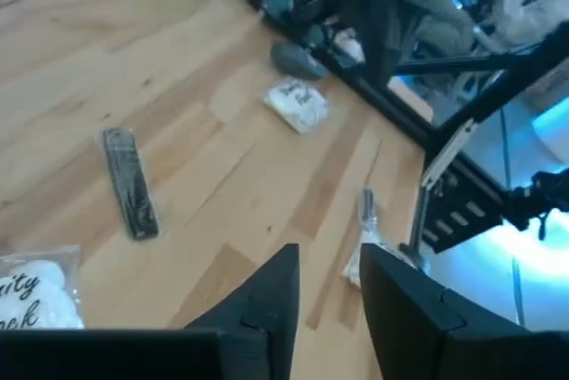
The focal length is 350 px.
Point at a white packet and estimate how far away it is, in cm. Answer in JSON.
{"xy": [294, 99], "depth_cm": 52.6}
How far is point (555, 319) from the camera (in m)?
2.353
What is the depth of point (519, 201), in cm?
73.2
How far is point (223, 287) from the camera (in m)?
0.347
